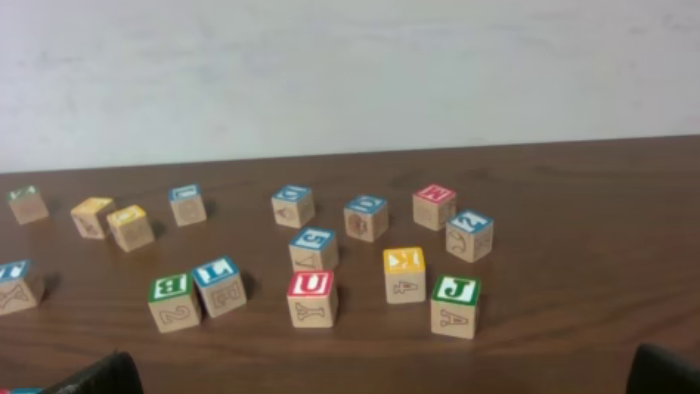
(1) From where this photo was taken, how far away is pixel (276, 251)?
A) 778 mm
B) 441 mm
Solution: B)
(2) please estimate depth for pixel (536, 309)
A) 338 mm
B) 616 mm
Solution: A)
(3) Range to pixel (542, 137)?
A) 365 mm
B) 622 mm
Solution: B)
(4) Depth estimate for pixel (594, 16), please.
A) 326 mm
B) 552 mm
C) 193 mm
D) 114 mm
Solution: B)
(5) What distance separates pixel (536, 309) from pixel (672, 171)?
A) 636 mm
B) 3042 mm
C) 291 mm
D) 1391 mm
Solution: C)
